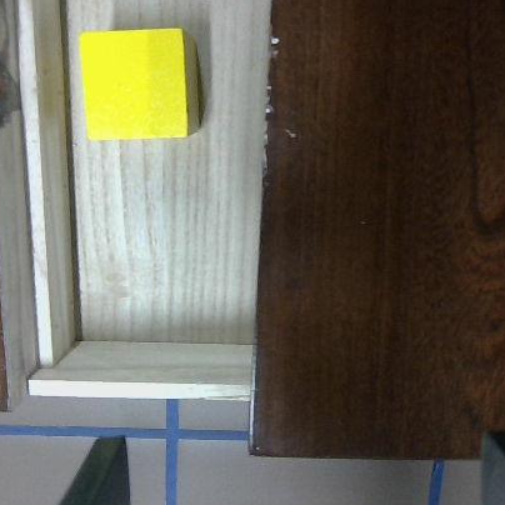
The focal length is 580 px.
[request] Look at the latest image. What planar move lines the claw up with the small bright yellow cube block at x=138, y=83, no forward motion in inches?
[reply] left: 2.7, up: 4.6
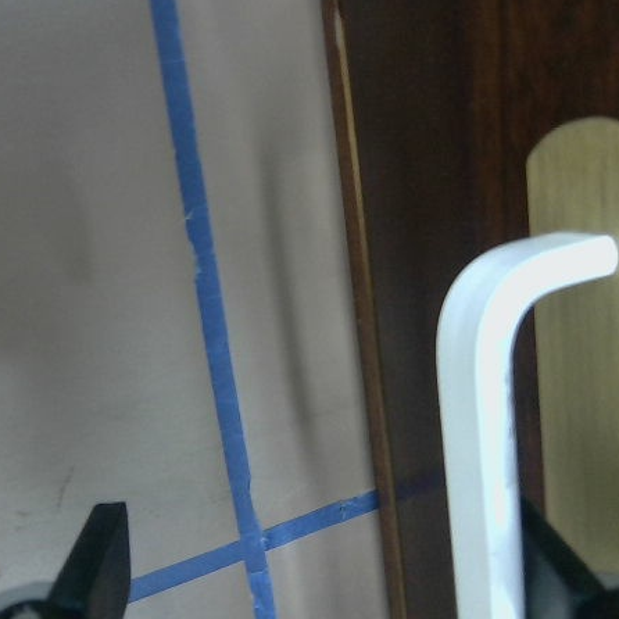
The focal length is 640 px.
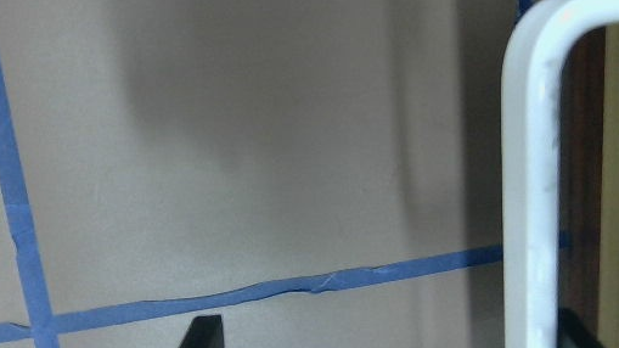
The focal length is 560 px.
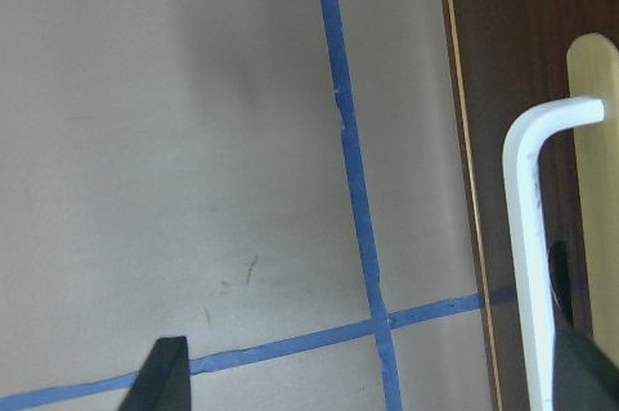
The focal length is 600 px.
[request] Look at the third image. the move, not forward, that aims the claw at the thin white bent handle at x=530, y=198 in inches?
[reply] right: 1.4, up: 1.7
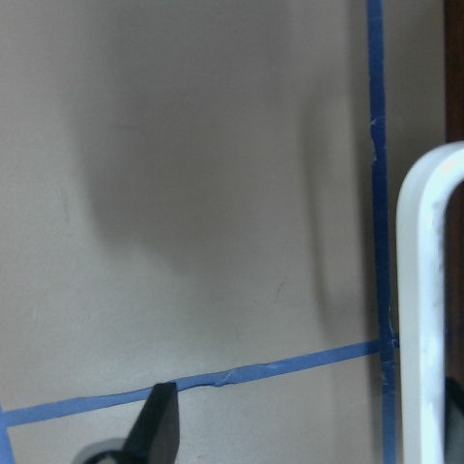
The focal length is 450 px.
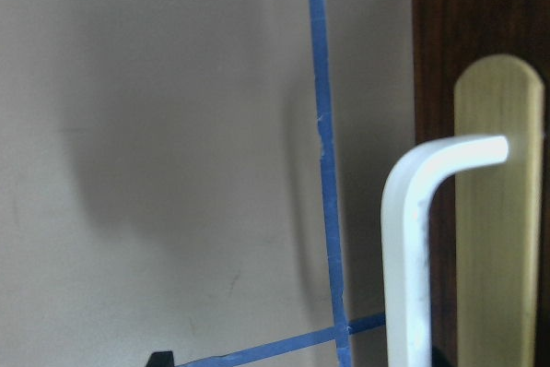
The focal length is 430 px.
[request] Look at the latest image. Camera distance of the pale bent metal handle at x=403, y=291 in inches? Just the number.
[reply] 5.6
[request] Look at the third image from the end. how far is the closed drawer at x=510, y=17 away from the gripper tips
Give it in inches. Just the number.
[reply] 6.4
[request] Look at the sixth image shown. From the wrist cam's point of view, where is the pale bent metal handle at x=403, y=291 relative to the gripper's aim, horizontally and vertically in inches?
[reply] right: 1.4, up: 1.2
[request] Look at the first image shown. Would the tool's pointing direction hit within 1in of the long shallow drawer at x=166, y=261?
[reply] No
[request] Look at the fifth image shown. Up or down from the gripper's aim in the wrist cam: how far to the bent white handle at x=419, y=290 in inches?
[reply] up: 1.6
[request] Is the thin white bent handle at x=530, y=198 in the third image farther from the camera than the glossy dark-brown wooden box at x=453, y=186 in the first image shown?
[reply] No
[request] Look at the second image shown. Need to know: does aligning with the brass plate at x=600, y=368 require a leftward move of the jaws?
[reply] No
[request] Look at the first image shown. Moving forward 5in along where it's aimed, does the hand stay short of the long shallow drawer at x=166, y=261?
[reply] Yes
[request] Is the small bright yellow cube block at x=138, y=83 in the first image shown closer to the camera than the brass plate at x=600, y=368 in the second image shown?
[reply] No
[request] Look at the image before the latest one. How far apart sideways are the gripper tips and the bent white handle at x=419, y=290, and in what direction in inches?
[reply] right: 1.4
